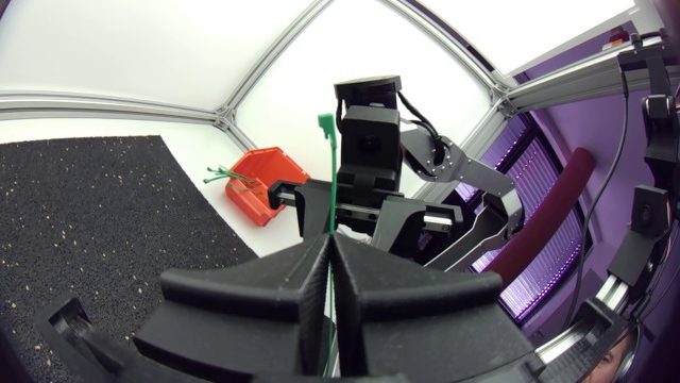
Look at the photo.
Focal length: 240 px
pixel (493, 12) depth value: 40cm
camera-to-red box at (260, 186) distance: 71cm
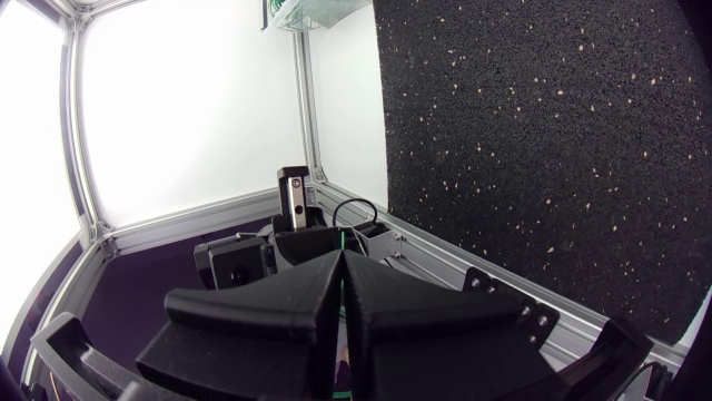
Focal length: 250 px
pixel (553, 201) depth value: 22cm
camera-to-pixel (513, 274) distance: 28cm
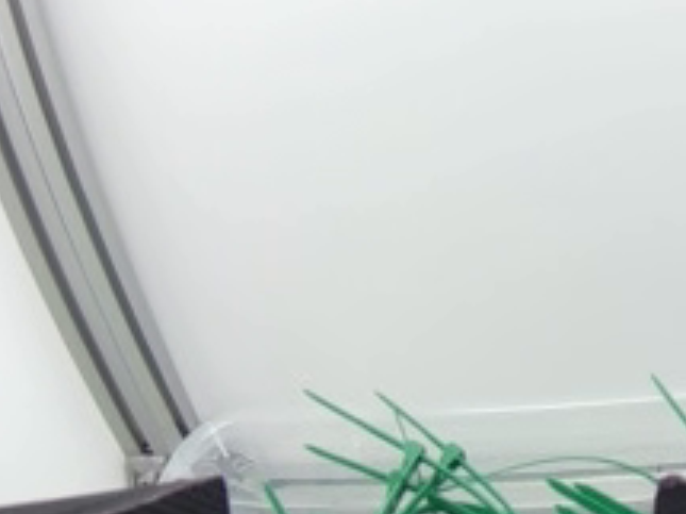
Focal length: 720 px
pixel (218, 327) depth value: 42cm
camera-to-pixel (154, 368) distance: 42cm
